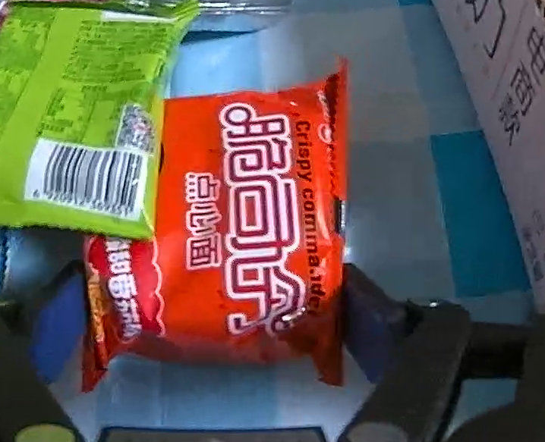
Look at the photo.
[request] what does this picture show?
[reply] a gripper's two fingers are on either side of a red snack packet, with a green packet next to it on a blue checkered surface.
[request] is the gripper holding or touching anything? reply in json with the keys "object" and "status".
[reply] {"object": "red packet", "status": "between the fingers, seems to be touching or nearly touching"}
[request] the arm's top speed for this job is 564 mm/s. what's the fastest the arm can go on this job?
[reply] the arm's top speed here is 564 mm/s.
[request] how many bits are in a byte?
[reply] a byte is normally made up of 8 bits.
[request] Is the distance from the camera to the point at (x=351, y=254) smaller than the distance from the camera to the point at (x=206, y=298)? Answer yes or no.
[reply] no
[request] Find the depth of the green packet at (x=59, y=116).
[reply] about 14.5 cm
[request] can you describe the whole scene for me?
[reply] a red packet with big white chinese characters lies on a blue and white checkered surface, between the dark fingers of a gripper. a green packet with a barcode overlaps its upper left side. on the right there's a pale box with dark chinese writing on it.
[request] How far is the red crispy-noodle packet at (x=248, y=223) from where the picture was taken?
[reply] about 14.3 cm
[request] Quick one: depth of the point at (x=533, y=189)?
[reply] about 14.5 cm
